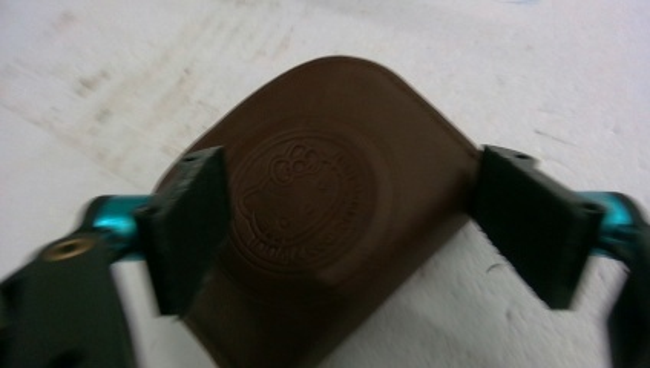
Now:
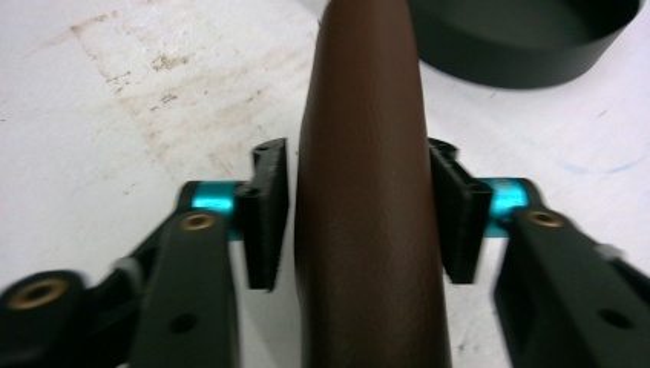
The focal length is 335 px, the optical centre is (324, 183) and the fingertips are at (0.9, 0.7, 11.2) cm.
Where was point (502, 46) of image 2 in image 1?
out of view
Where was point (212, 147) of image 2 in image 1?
[162, 141]
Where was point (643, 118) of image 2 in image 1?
out of view
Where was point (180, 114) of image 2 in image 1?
[119, 124]
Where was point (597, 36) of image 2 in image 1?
out of view
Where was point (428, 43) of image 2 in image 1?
out of view
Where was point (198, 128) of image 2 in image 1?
[142, 129]
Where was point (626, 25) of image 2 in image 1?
out of view
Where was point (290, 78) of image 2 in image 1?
[212, 44]
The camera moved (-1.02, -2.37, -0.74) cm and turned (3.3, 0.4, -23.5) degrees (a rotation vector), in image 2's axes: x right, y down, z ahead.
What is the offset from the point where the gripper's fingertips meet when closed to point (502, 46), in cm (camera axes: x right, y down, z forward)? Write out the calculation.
Same point in image 1: out of view, so can't triangulate
Depth by eye ≈ 17.4 cm
Right of the camera = (x - centre x) * depth / focal length = (502 - 324) * 17.4 / 335 = 9.2 cm
Down from the camera = (y - centre y) * depth / focal length = (46 - 183) * 17.4 / 335 = -7.1 cm
Offset = (right, down, depth) - fingertips = (9.2, -7.1, 17.4) - (0.9, 0.7, 11.2) = (8.3, -7.8, 6.2) cm
If I closed now, would that point be between the fingertips? no
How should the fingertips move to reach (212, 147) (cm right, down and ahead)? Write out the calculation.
Same point in image 1: (162, 141)
Lens distortion: small
Without the rotation = (162, 141) rotated by (-3.3, -0.4, 23.5) degrees = (187, 99)
Disparity in y = 99 - 147 = -48 px
Pixels from centre = 99 - 183 = -84 px
Depth = (focal length * move down - pixels from centre * move ahead) / disparity = (335 * (-2.37) - (-84) * (-0.74)) / (-48) = (-793.95 - 62.16) / (-48) = -856.11 / (-48) = 17.8 cm
Right of the camera = (x - centre x) * depth / focal length = (212 - 324) * 17.8 / 335 = -6.0 cm
Down from the camera = (y - centre y) * depth / focal length = (147 - 183) * 17.8 / 335 = -1.9 cm
Offset = (right, down, depth) - fingertips = (-6.0, -1.9, 17.8) - (0.9, 0.7, 11.2) = (-6.9, -2.6, 6.6) cm
If I closed now, would that point be between the fingertips? no
